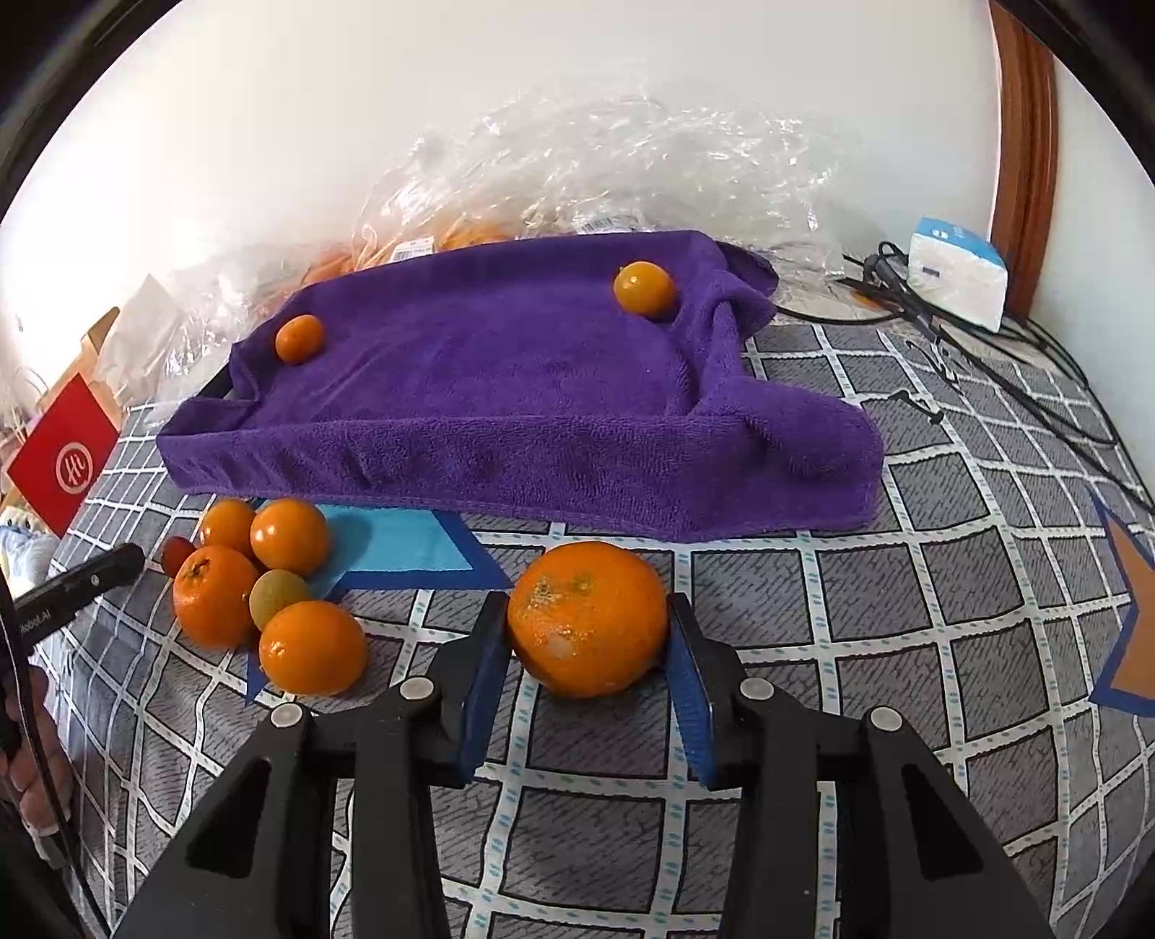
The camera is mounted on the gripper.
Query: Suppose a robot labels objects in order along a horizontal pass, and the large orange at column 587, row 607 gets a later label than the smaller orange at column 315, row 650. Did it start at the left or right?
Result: left
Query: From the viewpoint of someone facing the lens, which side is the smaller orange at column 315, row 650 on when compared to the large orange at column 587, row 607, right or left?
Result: right
